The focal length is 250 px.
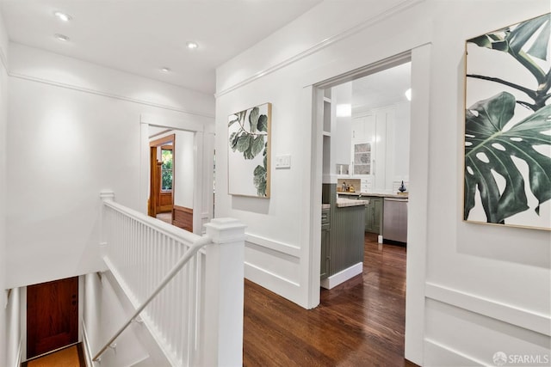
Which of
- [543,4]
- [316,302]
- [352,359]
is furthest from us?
[316,302]

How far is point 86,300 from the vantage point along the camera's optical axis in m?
4.44

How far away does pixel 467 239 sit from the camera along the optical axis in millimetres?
1452

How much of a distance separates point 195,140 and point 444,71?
4.02m

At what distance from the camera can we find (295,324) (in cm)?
212

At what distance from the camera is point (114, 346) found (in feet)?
10.9

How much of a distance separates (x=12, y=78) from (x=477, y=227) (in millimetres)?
4853

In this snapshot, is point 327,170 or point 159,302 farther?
point 327,170

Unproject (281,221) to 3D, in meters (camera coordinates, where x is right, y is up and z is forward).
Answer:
(0.06, -0.40, 2.65)

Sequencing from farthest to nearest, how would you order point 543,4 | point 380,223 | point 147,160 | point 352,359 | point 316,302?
point 380,223 > point 147,160 > point 316,302 > point 352,359 > point 543,4

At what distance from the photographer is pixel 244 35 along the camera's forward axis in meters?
2.83

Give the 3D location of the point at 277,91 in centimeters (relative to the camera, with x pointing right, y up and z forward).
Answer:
(2, 98, 269)

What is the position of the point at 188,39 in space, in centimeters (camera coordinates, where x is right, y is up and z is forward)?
(-102, 168, 296)

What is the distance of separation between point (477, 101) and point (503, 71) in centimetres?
17

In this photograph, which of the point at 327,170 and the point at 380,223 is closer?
the point at 327,170

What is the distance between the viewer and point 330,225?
2854 mm

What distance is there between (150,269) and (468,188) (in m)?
2.29

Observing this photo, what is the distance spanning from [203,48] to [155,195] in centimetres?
617

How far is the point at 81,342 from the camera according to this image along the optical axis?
4.68 meters

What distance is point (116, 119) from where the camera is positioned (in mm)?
3801

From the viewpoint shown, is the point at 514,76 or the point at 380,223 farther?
the point at 380,223

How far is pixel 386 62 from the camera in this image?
6.10 ft

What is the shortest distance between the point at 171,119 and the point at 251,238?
265 cm
